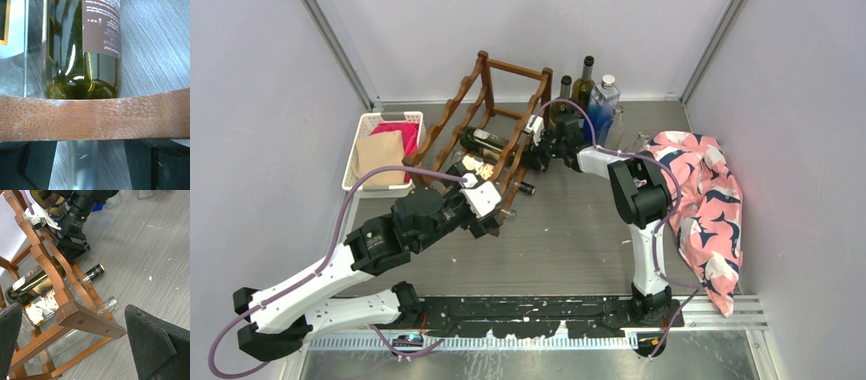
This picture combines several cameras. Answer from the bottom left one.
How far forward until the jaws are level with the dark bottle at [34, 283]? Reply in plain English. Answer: Along the gripper's pointing direction, the dark bottle at [34, 283] lies ahead of the fingertips by 240 mm.
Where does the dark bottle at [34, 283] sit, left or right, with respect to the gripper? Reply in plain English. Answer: Relative to the end effector, the dark bottle at [34, 283] falls on the left.
